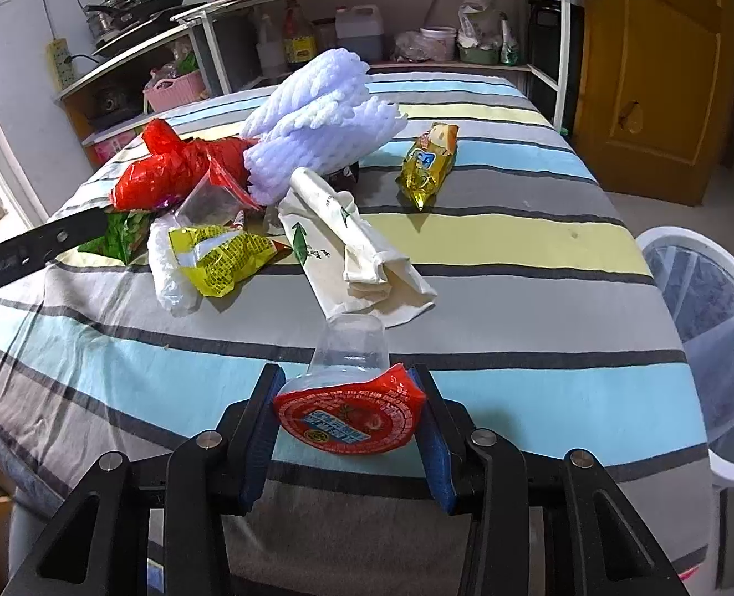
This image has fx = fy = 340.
Q1. Quick one: depth of the striped table at pixel 510,276? In cm, please. Say it as you would aloud.
A1. Sixteen centimetres

Q2. is there a red lid here
Reply YES or NO.
A2. YES

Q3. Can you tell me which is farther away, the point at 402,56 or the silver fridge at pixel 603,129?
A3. Not visible

